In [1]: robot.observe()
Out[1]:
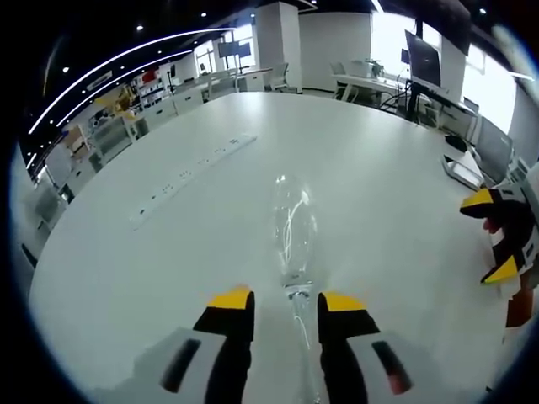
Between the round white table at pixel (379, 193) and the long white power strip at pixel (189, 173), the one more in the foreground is the round white table.
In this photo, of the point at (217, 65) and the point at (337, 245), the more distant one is the point at (217, 65).
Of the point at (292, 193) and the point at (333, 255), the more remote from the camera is the point at (292, 193).
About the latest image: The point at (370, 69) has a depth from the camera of 176 centimeters.
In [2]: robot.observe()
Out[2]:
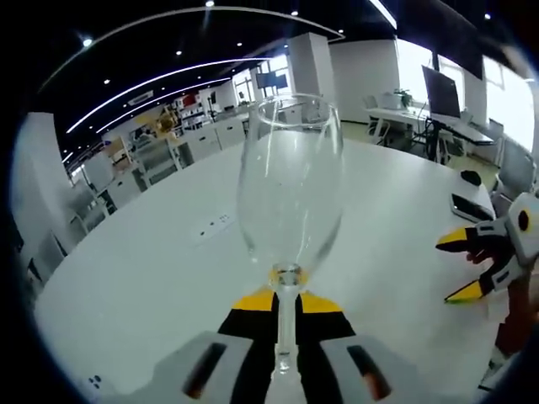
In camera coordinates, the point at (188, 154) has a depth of 192 centimeters.
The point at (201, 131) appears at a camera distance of 209 centimeters.
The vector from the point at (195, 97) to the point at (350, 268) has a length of 682 centimeters.
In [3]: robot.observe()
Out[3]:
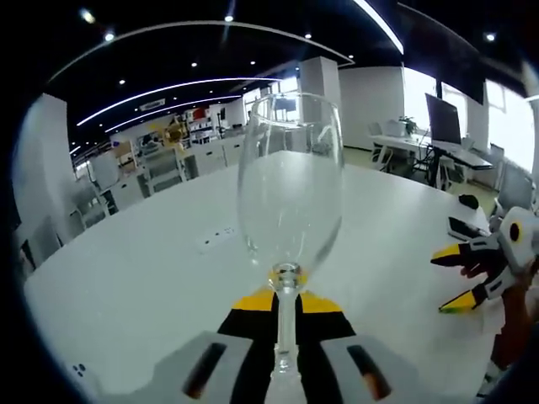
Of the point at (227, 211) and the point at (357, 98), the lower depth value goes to the point at (227, 211).
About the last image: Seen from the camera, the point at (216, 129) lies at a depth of 566 centimeters.
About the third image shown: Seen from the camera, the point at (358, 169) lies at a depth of 72 centimeters.
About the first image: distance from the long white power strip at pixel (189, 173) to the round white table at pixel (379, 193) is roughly 32 centimeters
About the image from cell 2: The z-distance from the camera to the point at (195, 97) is 481 centimeters.
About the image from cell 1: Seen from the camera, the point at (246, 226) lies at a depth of 20 centimeters.
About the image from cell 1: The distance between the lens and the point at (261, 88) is 249 centimeters.
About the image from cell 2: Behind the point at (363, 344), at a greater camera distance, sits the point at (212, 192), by 47 centimeters.
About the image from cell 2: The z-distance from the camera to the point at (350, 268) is 24 centimeters.
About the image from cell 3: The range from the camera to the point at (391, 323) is 17 centimeters.
